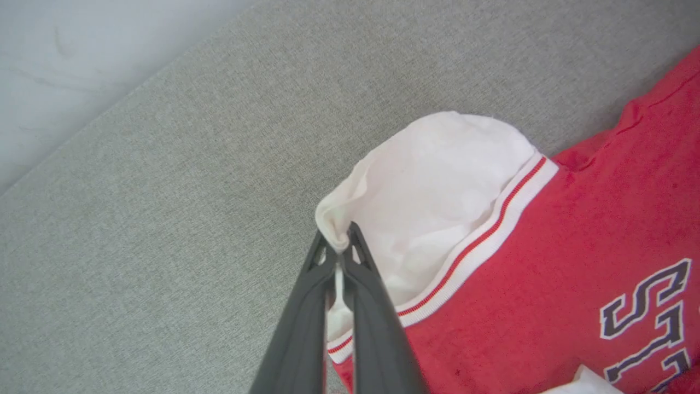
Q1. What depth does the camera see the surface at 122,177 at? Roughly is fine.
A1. 7 inches

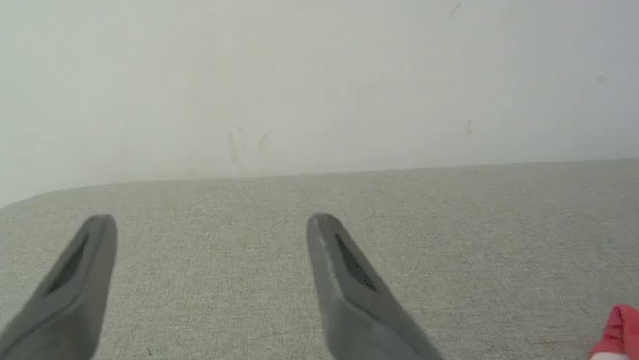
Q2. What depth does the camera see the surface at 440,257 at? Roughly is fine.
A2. 12 inches

